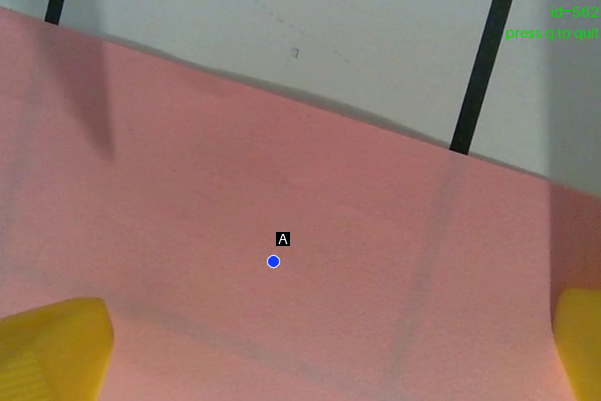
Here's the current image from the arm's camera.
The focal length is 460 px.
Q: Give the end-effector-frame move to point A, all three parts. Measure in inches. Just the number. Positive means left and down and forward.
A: [0.5, -0.2, 0.5]
